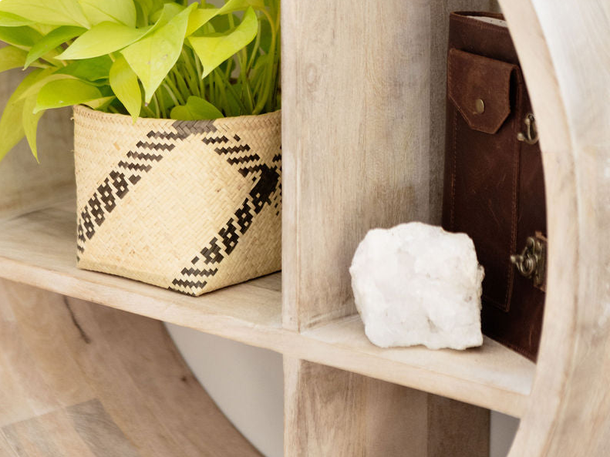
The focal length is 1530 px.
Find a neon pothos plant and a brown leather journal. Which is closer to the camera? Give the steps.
Neon pothos plant: at (136, 15), depth ≈ 109.8 cm
Brown leather journal: at (497, 178), depth ≈ 97.0 cm
Comparison: 97.0 < 109.8
Answer: brown leather journal
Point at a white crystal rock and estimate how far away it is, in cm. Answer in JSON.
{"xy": [419, 287], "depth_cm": 94.5}
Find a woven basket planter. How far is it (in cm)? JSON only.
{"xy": [180, 199], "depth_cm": 106.4}
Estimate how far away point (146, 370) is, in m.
1.334
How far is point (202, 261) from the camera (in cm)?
106.3
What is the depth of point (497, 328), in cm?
96.6
